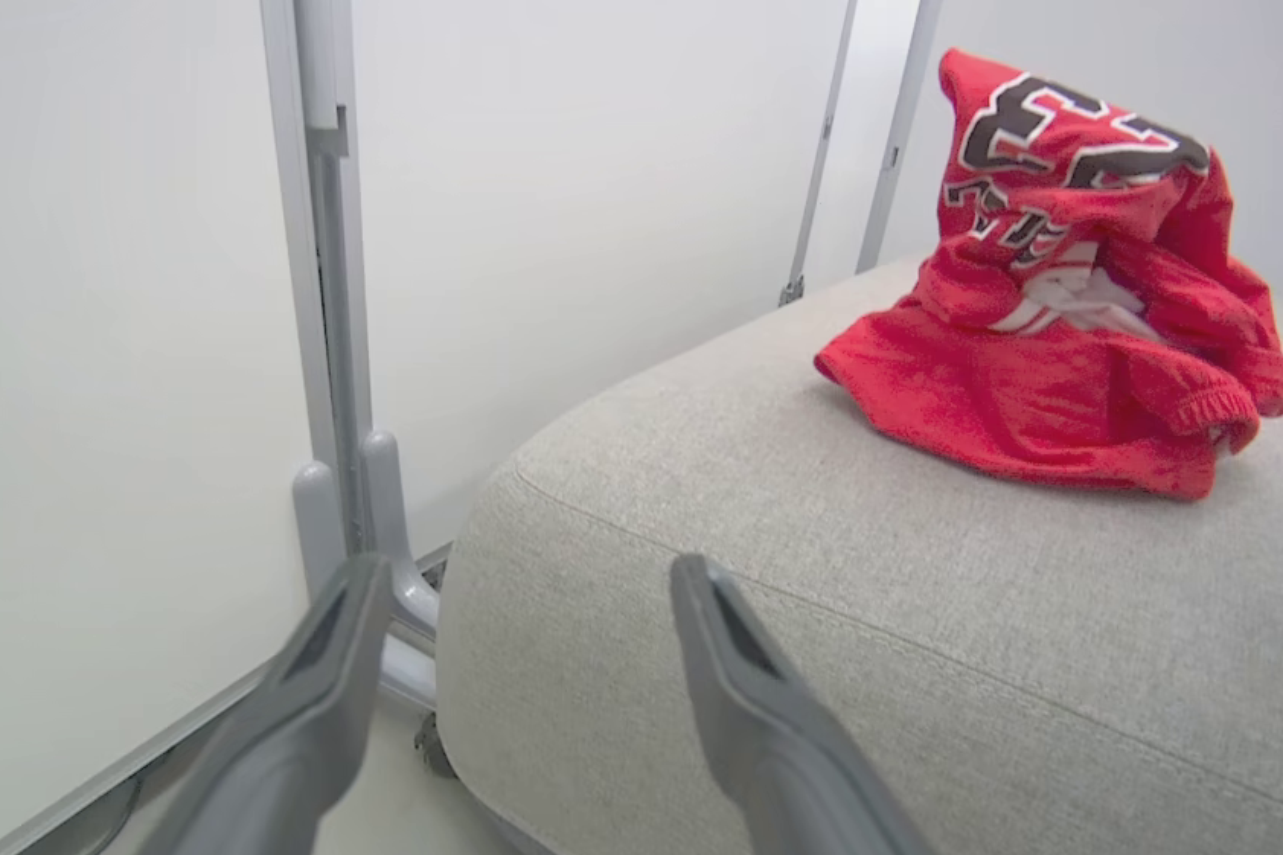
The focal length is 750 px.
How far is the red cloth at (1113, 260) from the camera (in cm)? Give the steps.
Real span ≈ 15.7 cm
Endpoints: (1021, 479), (1168, 130)
Span in pixels = √((1168 - 1021)² + (479 - 130)²) = 379 px
Distance from the camera = focal length · real span / span in pixels = 750 · 15.7 / 379 = 31.1 cm
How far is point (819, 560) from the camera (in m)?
0.327
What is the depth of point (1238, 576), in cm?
29.4
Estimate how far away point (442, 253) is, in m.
0.659
